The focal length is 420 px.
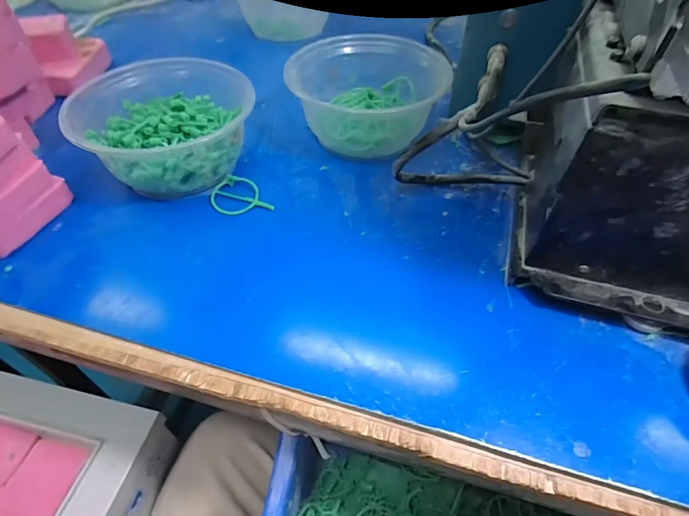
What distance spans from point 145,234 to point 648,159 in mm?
302

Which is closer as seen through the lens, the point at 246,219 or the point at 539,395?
the point at 539,395

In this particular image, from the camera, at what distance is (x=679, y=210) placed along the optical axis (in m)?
0.203

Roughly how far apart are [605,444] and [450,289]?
11.6 cm

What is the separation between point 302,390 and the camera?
9.00 inches

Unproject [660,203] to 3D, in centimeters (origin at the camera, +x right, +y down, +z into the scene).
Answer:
(15.6, -2.7, 20.5)

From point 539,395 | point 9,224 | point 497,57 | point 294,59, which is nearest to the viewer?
point 539,395

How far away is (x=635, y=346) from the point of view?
0.813 feet

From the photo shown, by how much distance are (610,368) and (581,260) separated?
63 millimetres

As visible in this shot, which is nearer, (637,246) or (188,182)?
(637,246)

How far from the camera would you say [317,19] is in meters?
0.524

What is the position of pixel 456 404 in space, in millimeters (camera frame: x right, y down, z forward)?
(60, 79, 224)

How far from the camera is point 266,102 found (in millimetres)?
427

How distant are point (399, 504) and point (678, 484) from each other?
165 millimetres

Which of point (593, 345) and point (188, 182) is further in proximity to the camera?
point (188, 182)

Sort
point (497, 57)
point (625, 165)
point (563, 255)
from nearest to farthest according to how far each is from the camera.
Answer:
point (625, 165), point (563, 255), point (497, 57)

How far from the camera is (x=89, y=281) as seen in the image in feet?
0.905

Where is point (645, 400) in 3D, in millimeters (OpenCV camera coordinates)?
(163, 77, 225)

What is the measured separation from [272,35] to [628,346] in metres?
0.500

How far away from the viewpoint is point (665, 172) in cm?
19.1

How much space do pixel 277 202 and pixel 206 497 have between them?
10.65 inches

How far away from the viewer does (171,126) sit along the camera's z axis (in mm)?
313

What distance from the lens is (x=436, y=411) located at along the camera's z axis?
22.1 cm
